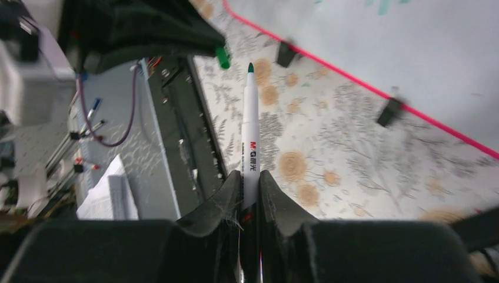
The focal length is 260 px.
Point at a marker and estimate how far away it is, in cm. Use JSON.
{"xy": [250, 129], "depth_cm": 13.4}
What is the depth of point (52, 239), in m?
0.032
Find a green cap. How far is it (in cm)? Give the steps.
Location: (220, 51)
Opposite edges: (219, 47), (228, 68)
Span in pixels = sqrt((228 - 219)^2 + (68 - 47)^2) = 23 px
True span ≈ 2.3 cm
Depth = focal length * true span / span in pixels = 260 * 2.3 / 23 = 26.0 cm
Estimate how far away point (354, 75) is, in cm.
26.5
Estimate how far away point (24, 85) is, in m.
0.112
